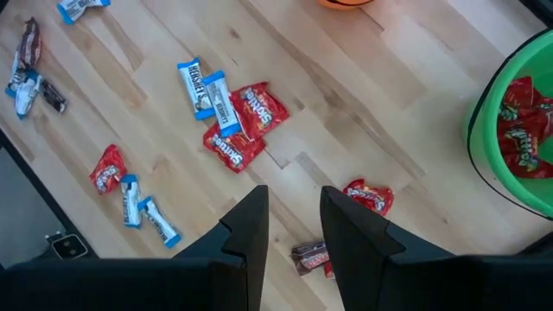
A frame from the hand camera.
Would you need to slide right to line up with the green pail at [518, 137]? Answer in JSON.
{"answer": true}

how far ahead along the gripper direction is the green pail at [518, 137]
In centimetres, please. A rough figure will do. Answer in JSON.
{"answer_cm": 21}

